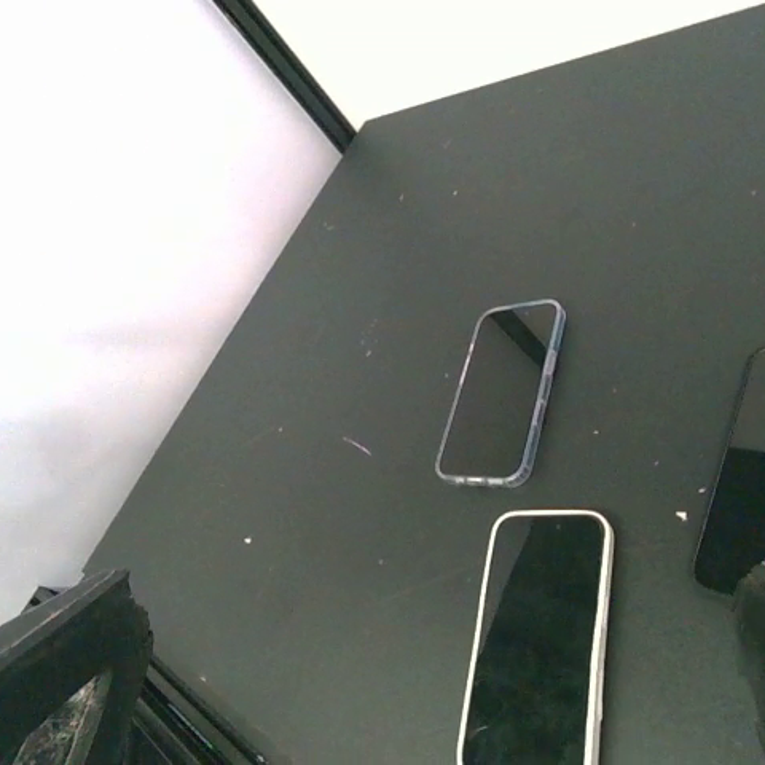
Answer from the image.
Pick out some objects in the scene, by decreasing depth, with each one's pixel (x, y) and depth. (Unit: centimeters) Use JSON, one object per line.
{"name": "white framed smartphone", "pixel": [493, 426], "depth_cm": 44.5}
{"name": "white framed smartphone", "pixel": [536, 676], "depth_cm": 33.1}

